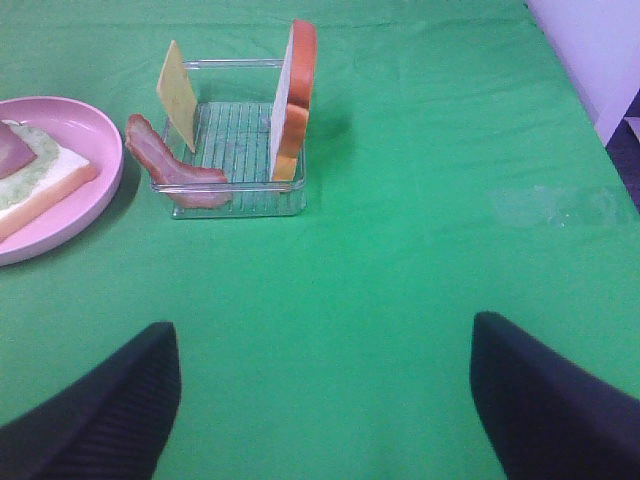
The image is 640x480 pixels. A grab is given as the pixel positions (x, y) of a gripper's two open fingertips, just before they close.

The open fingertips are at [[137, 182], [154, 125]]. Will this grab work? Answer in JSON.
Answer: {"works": true}

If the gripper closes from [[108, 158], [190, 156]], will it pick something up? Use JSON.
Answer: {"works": true}

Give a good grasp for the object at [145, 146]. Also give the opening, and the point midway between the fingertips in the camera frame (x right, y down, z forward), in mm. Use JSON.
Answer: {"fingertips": [[190, 218], [201, 159]], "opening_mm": 74, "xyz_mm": [-113, -31, 458]}

